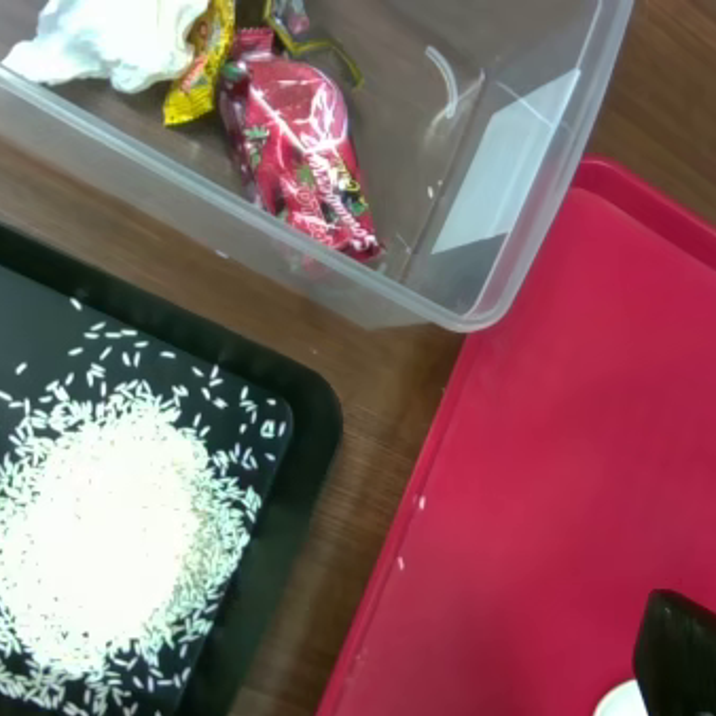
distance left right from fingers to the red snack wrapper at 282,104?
left 12 millimeters

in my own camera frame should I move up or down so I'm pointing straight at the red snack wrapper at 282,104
up

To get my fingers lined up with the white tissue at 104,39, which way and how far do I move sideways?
left 86 millimeters

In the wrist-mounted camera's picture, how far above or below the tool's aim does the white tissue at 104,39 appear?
up 76 millimeters

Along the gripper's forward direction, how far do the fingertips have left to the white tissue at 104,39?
249 millimeters

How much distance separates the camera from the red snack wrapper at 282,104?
298 millimeters

